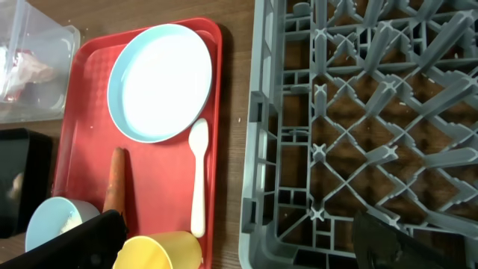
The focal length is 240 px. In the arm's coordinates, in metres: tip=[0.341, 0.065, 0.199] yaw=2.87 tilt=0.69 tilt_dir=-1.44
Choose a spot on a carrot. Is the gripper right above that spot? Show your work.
Carrot: at (115, 190)
Where the gripper would land: (289, 195)
Offset right in the image: about -0.248 m
Offset up in the image: about 0.000 m
Image right, in the arm's axes = (cos(yaw), sin(yaw)) = (cos(2.87), sin(2.87)) = (-0.963, 0.268)
Image up, in the arm's axes = (-sin(yaw), cos(yaw)) = (-0.268, -0.963)
Move = offset right * image right + offset up * image up = -0.248 * (-0.963, 0.268) + 0.000 * (-0.268, -0.963) = (0.239, -0.066) m
Target = tip + move = (0.341, 0.065) + (0.239, -0.066) = (0.580, -0.001) m
Distance to move = sqrt(0.239^2 + (-0.066)^2) = 0.248 m
Lined up (within 0.02 m)? 0.248 >= 0.02, so no
